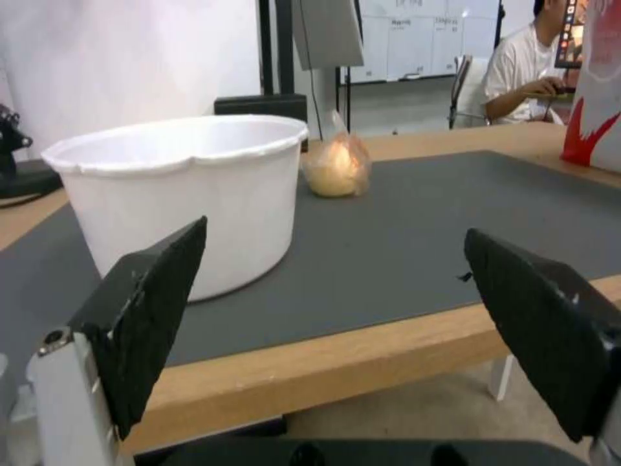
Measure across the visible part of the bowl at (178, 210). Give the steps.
True span ≈ 18.0 cm
Opposite edges: (79, 224), (295, 194)
Apparent span = √((295 - 79)² + (224 - 194)²) = 218 px
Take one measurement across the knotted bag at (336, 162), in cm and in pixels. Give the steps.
True span ≈ 9.3 cm
Opposite edges: (310, 185), (361, 141)
Apparent span = √((361 - 310)² + (185 - 141)²) = 67 px
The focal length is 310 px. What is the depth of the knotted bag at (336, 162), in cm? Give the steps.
Distance from the camera = focal length × true span / apparent span = 310 × 9.3 / 67 = 43.0 cm
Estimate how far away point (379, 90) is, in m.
3.092
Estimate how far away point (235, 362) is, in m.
0.220
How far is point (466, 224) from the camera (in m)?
0.378
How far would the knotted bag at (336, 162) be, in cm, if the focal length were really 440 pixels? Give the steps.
Distance from the camera = focal length × true span / apparent span = 440 × 9.3 / 67 = 61.1 cm
